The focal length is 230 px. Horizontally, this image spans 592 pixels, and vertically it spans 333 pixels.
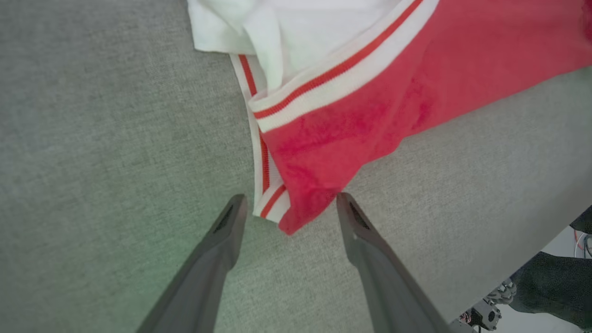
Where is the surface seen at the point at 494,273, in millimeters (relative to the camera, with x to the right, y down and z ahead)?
(166, 97, 180)

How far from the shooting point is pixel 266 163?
0.12 m

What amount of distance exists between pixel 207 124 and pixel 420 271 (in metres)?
0.17

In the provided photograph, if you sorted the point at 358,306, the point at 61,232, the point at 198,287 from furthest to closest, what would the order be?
the point at 358,306, the point at 61,232, the point at 198,287

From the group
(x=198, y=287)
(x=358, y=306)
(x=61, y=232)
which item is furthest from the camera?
(x=358, y=306)

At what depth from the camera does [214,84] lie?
11.9cm

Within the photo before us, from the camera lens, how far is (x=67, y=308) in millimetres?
97

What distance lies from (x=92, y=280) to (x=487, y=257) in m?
0.26

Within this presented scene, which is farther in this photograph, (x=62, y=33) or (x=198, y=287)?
(x=62, y=33)

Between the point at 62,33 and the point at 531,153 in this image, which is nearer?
the point at 62,33

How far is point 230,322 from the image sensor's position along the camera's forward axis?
116 millimetres

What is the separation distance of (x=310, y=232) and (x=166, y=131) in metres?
0.09

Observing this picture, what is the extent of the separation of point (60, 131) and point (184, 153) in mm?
57

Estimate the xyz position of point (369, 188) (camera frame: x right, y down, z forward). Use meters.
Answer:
(0.046, 0.019, 0.140)

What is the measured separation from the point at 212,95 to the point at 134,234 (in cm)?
7.9

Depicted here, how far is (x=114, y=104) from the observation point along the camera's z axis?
0.11 m

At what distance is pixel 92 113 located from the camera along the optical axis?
0.10 m

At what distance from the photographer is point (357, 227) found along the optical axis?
7.9cm

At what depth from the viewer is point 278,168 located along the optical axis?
11.8 centimetres

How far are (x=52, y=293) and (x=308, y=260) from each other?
0.12 m

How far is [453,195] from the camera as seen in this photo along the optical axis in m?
0.16

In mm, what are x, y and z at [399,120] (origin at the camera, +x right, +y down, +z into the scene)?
(62, -22, 136)

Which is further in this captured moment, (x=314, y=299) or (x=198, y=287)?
(x=314, y=299)
